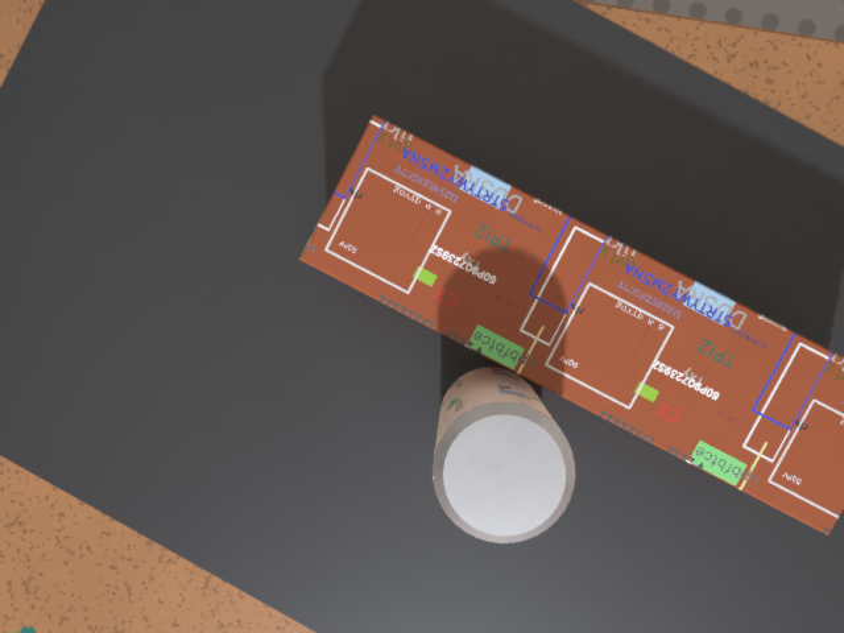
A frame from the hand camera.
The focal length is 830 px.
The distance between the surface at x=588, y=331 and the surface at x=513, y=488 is 0.083 meters.
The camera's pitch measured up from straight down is 4°.
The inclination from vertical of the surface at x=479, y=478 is 90°.
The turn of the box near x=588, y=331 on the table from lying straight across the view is 27°.
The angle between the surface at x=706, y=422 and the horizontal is 0°.
